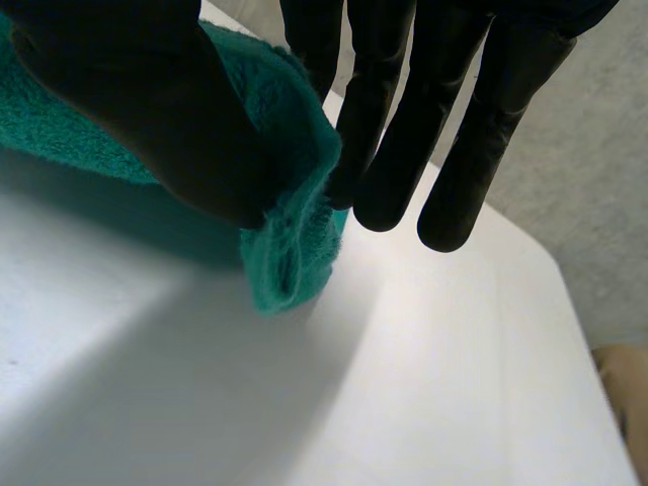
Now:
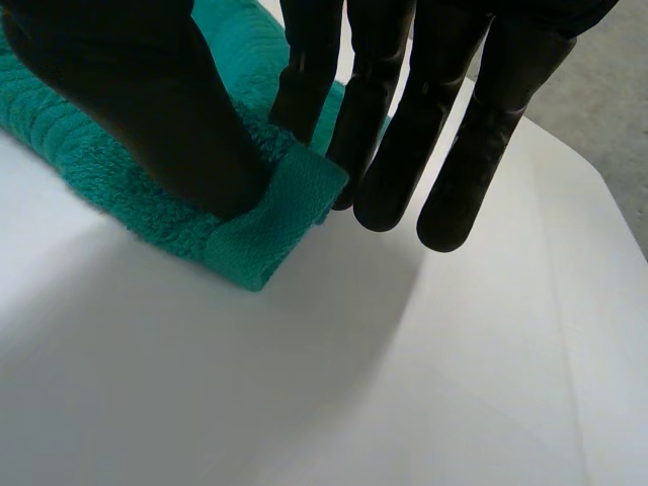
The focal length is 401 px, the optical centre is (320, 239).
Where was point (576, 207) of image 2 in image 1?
[531, 308]
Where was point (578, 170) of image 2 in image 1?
[536, 264]
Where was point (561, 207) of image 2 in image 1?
[517, 310]
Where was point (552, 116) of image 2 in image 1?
[516, 210]
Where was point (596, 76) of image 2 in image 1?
[552, 180]
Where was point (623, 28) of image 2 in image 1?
[571, 145]
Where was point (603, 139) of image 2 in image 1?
[559, 232]
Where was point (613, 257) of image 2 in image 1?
[559, 358]
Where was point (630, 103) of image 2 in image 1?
[580, 205]
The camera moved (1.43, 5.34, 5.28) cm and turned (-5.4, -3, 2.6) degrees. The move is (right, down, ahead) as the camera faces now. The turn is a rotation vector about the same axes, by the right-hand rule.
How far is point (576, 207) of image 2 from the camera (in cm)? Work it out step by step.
In image 1: (531, 308)
Lens distortion: small
Corrected for the turn = (531, 308) rotated by (5.4, 3, -2.6) degrees = (558, 261)
Shift in y = 261 - 207 = 54 px
Pixels from centre = 261 - 239 = 22 px
Depth = (focal length * move down - pixels from centre * move ahead) / shift = (401 * 5.34 - 22 * 5.28) / 54 = (2141.34 - 116.16) / 54 = 2025.18 / 54 = 37.5 cm
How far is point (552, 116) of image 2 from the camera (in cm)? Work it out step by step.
In image 1: (516, 210)
Lens distortion: small
Corrected for the turn = (516, 210) rotated by (5.4, 3, -2.6) degrees = (543, 161)
Shift in y = 161 - 116 = 45 px
Pixels from centre = 161 - 239 = -78 px
Depth = (focal length * move down - pixels from centre * move ahead) / shift = (401 * 5.34 - (-78) * 5.28) / 45 = (2141.34 - (-411.84)) / 45 = 2553.18 / 45 = 56.7 cm
